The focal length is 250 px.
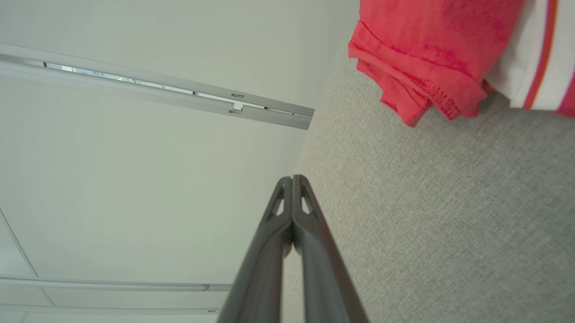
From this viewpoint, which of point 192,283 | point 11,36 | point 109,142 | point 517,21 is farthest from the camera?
point 192,283

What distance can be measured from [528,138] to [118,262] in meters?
1.371

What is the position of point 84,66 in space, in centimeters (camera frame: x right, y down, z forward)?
(-50.1, -23.7, 58.6)

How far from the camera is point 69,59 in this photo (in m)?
0.570

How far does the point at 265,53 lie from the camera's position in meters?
0.661

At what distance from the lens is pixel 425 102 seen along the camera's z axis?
0.136 m

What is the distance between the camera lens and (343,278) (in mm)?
61

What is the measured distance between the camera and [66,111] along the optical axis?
64.9 centimetres

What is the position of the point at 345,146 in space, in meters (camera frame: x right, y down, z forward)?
(0.069, -0.019, 0.298)

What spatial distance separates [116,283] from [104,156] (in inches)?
31.09

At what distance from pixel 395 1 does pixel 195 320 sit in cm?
150.0

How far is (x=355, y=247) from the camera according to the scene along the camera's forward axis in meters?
0.242

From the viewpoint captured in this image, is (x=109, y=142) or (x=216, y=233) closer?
(x=109, y=142)

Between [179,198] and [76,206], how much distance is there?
366 millimetres

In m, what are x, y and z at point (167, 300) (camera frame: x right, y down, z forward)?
(-0.606, 0.702, 1.211)

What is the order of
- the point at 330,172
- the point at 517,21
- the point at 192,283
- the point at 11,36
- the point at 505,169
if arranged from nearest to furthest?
the point at 517,21 → the point at 505,169 → the point at 330,172 → the point at 11,36 → the point at 192,283

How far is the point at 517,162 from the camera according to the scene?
128 millimetres

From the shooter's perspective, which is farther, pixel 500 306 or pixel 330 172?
pixel 330 172

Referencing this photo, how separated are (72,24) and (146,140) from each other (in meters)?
0.329

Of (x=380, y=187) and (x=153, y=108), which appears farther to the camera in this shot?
(x=153, y=108)

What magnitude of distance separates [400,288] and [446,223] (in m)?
0.064

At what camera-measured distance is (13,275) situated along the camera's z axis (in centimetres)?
97.7

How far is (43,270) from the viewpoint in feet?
3.462
